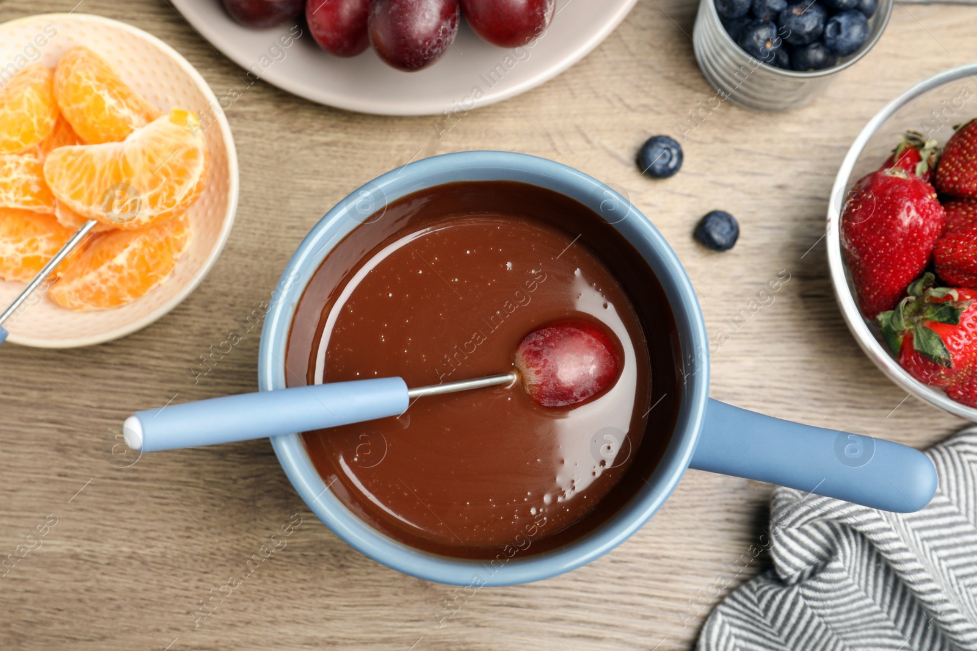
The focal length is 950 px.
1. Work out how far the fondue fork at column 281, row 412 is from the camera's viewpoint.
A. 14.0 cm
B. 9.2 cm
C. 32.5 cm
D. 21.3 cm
D.
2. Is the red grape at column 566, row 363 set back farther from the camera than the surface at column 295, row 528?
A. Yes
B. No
B.
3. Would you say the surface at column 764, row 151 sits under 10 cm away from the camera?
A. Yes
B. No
B.
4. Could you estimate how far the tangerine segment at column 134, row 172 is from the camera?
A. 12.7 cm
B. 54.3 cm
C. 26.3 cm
C.
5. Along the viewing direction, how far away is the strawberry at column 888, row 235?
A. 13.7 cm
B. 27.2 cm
B.
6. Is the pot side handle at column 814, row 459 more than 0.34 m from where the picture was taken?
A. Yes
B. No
B.
